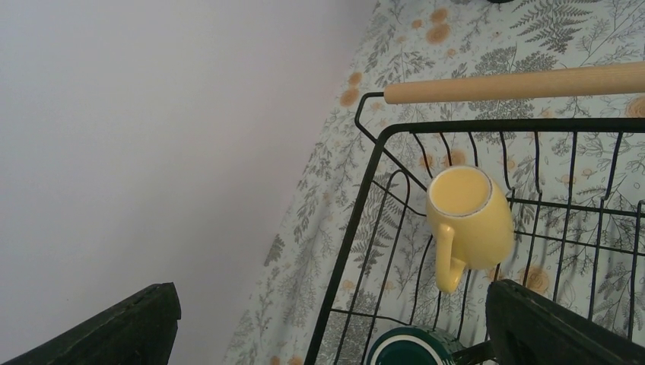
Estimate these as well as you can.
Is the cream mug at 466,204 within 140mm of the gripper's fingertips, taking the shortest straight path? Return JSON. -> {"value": false}
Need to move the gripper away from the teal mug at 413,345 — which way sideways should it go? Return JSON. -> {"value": "left"}
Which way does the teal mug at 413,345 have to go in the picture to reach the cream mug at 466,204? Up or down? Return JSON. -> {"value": "up"}
